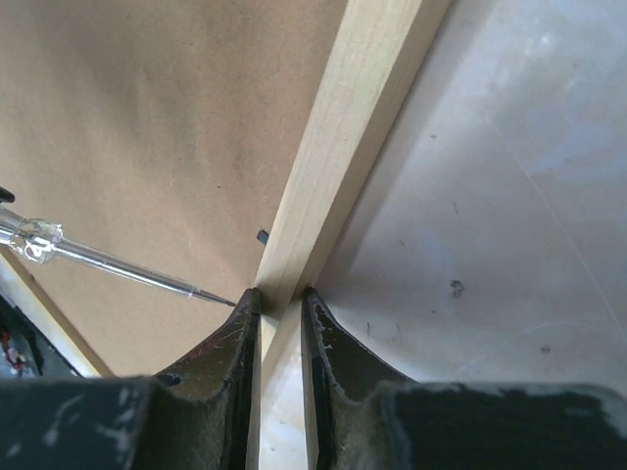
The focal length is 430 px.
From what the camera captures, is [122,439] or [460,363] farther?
[460,363]

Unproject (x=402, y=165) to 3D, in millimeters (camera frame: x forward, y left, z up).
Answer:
(113, -23, 18)

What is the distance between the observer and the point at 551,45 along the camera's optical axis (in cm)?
8.4

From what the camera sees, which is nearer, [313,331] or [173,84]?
[313,331]

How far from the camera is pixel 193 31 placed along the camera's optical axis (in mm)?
137

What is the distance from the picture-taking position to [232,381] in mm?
72

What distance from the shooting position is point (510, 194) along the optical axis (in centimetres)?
9.9

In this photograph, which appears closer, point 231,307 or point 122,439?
point 122,439

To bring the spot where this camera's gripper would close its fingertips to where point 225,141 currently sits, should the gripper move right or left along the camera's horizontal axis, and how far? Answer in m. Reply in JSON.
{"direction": "left", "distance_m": 0.021}

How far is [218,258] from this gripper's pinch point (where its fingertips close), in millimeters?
41

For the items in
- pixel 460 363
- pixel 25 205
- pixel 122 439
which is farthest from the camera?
pixel 25 205

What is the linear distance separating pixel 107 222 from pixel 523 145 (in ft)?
0.68

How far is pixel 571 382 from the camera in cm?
10.8

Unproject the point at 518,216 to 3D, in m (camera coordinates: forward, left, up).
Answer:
(0.100, -0.048, 0.004)

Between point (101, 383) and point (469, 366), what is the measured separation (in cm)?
11.4

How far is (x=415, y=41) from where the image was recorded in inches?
3.67

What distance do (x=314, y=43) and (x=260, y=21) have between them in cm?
1.9

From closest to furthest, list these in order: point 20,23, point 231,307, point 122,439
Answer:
point 122,439, point 231,307, point 20,23

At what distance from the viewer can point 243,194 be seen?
151mm

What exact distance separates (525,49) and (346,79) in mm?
38

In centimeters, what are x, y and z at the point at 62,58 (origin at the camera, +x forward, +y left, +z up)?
(19.3, 11.8, 8.3)

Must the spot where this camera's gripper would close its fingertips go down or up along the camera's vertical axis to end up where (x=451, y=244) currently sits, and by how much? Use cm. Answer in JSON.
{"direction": "up", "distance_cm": 1.9}

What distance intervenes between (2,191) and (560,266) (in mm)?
148

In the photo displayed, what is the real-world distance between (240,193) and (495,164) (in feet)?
0.28

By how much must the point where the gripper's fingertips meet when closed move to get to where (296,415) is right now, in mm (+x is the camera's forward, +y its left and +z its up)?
(42, -2, -60)

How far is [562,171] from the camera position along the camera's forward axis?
0.299 feet

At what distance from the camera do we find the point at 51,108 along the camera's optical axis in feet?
0.72
